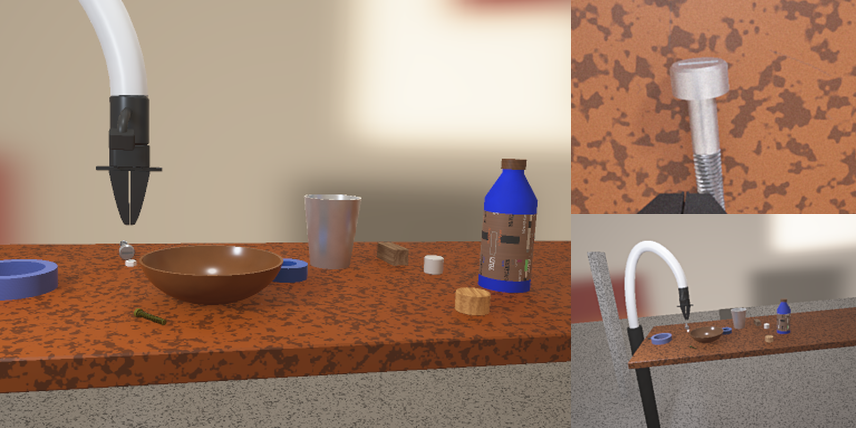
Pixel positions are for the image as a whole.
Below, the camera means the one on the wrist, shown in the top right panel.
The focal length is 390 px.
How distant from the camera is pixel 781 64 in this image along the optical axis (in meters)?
0.167

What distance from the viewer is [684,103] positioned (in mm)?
173

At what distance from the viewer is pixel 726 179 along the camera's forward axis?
18.4 cm

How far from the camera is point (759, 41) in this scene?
0.539 ft

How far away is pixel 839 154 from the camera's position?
180mm

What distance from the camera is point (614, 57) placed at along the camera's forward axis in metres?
0.166

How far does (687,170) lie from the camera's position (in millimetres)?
183
